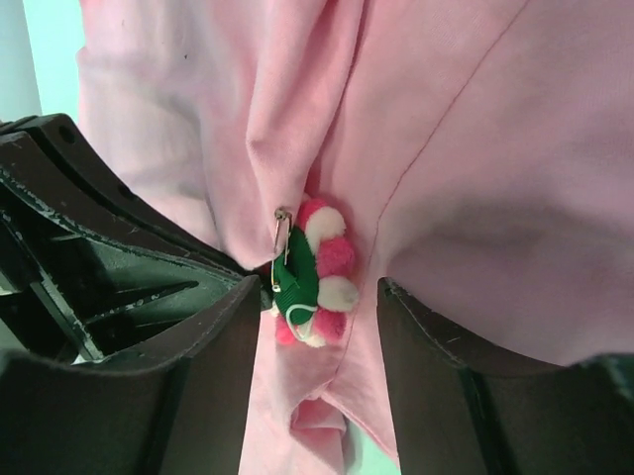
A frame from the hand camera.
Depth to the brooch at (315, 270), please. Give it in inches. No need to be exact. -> 6 in
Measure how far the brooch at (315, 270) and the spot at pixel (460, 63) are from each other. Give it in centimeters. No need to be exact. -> 9 cm
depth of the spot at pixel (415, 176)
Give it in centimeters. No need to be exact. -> 13 cm
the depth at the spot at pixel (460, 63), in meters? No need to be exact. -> 0.11 m
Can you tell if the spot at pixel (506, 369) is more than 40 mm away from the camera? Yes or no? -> Yes
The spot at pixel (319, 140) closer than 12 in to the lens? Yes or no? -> Yes
